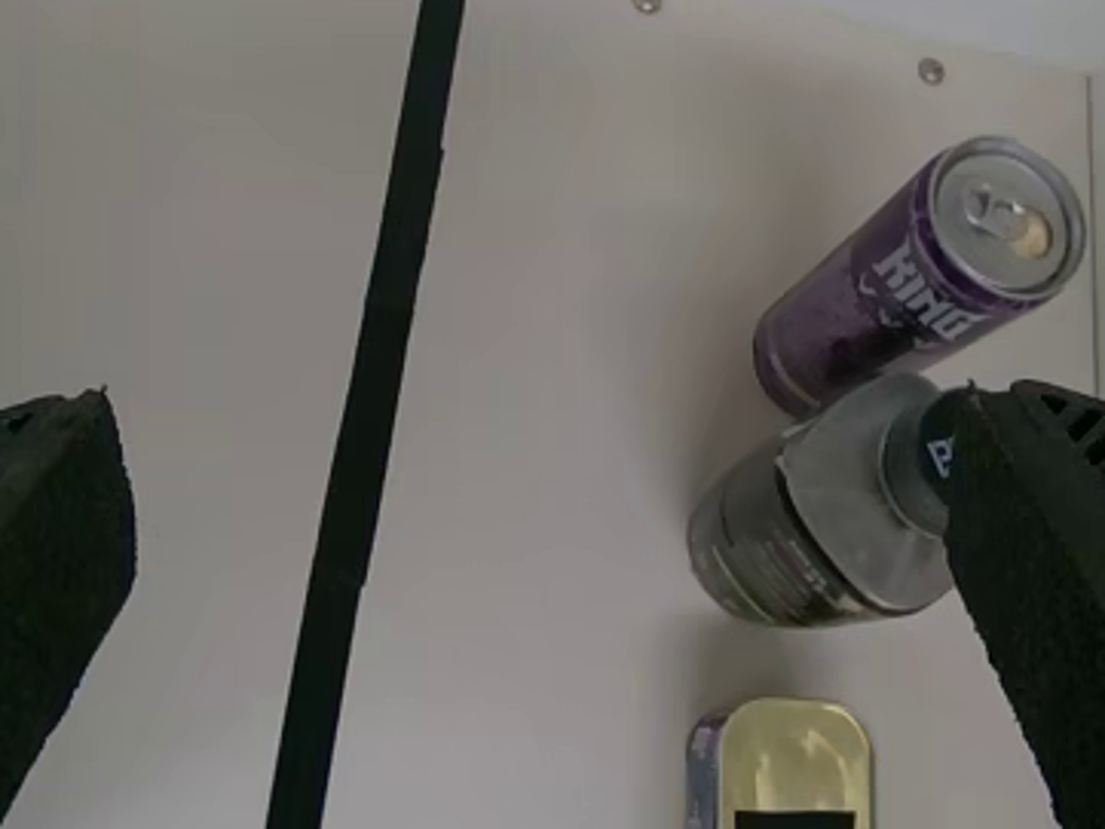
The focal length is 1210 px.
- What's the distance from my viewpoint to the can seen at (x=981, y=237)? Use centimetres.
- Its depth is about 36.3 cm.
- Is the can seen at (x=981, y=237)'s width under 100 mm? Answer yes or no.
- Yes.
